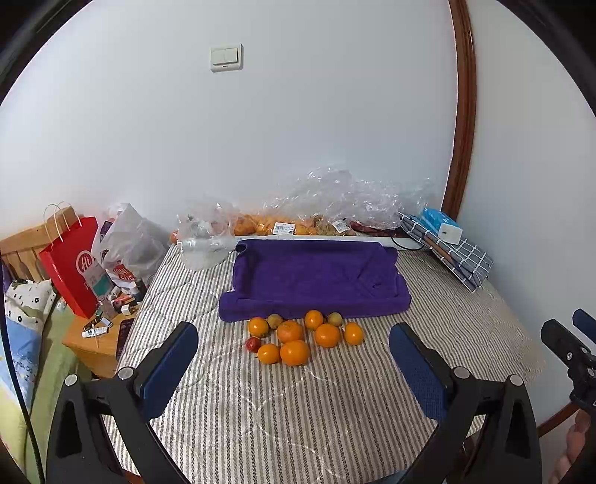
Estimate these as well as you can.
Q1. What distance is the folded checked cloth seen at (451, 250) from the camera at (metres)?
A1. 0.491

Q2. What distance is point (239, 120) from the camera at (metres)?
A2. 0.537

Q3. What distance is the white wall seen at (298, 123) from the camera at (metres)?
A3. 0.564

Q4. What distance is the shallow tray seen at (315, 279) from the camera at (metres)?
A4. 0.485

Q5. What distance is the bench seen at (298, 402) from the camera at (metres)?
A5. 0.270

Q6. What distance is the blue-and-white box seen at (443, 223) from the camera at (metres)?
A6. 0.558

